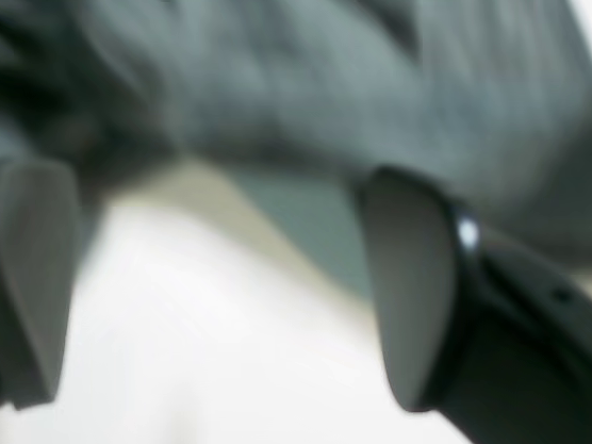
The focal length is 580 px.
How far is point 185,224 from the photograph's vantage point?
19.1 centimetres

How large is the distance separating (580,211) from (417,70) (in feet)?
0.29

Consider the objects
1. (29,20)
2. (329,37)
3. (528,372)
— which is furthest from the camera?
(329,37)

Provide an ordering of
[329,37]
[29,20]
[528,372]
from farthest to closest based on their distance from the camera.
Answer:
1. [329,37]
2. [29,20]
3. [528,372]

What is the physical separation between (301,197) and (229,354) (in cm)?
5.9

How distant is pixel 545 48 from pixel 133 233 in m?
0.18

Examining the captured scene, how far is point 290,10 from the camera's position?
208 mm

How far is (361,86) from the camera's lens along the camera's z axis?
0.21 metres

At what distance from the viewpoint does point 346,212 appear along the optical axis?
0.21 m

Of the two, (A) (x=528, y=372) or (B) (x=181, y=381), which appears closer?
(A) (x=528, y=372)

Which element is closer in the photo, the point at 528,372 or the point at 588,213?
the point at 528,372

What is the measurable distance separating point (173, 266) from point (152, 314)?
0.02 m

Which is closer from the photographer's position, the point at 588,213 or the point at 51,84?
the point at 51,84

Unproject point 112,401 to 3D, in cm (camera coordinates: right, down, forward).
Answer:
(-5.9, 5.8, 17.9)

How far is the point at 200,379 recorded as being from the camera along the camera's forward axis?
0.19 m

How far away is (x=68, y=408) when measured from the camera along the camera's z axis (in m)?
0.17

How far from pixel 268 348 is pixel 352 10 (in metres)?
0.13

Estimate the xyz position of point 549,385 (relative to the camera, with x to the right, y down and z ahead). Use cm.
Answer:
(2.8, 1.8, 6.9)

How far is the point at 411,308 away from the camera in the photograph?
0.301 ft

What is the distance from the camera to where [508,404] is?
0.247 feet

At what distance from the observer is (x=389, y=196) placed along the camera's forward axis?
0.325ft

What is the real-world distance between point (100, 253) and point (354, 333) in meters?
0.10

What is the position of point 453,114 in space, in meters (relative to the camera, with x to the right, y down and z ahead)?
(0.056, -0.039, 0.225)
